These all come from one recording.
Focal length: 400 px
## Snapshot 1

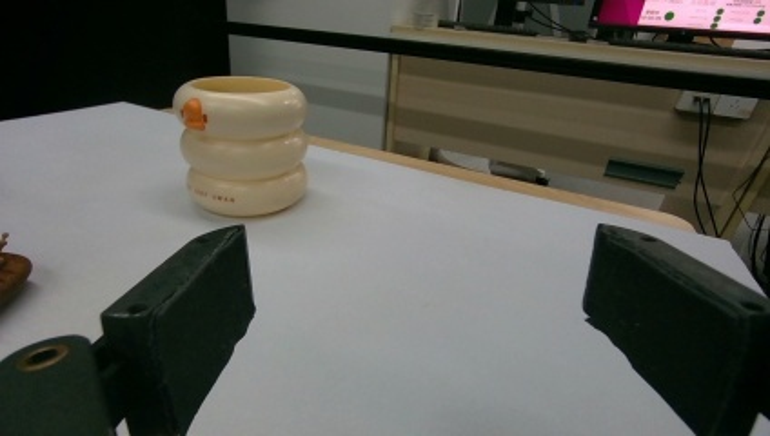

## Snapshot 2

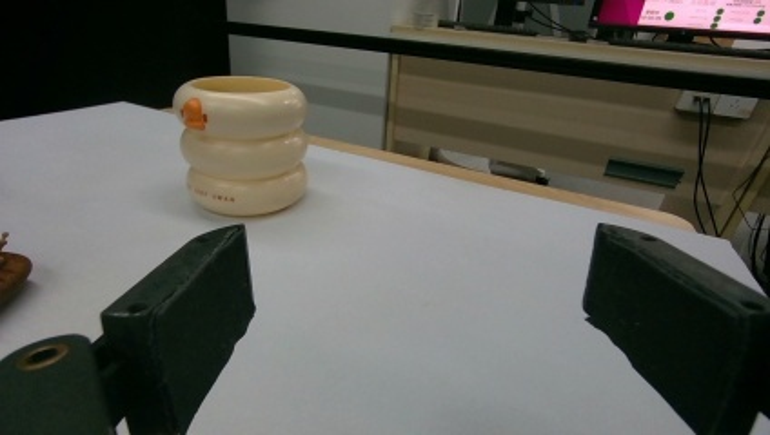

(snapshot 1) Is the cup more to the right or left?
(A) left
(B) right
(A) left

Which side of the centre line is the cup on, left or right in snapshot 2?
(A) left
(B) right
(A) left

